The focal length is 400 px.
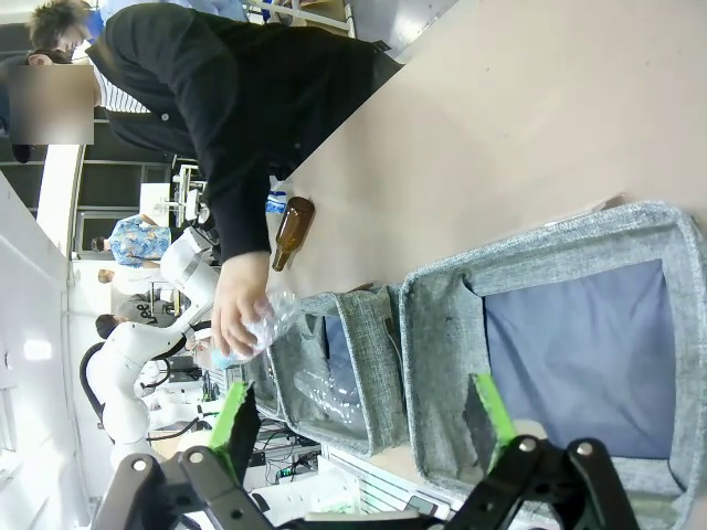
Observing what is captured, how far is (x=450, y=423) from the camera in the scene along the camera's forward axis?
0.402 m

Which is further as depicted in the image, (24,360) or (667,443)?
(24,360)

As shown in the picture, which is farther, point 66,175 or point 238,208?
point 66,175

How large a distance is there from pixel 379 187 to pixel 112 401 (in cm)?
75.9

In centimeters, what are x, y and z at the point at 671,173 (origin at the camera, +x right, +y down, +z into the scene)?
(24.6, -7.6, 23.1)

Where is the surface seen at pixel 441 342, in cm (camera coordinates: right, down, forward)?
(9.5, 7.8, 42.2)

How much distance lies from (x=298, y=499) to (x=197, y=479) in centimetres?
94.9

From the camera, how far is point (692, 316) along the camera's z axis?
0.210m

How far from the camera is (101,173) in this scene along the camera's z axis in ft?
16.513

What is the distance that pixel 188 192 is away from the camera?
4.488 meters

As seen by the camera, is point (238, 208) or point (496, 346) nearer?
point (496, 346)

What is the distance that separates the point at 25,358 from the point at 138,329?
3.848 metres

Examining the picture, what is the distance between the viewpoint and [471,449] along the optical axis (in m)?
0.396

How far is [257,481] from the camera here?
229.1 centimetres

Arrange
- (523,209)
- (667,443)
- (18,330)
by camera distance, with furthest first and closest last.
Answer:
(18,330), (523,209), (667,443)

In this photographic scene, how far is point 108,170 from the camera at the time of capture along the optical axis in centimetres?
509.5

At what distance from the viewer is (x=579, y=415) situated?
0.982 ft

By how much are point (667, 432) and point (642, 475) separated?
42 millimetres

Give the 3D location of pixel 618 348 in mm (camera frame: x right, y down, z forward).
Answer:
(216, 63, 271)

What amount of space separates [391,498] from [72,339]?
222.14 inches

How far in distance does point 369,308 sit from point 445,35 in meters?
0.369

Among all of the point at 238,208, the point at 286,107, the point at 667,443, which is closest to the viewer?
the point at 667,443

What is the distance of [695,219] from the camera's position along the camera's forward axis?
0.215 meters
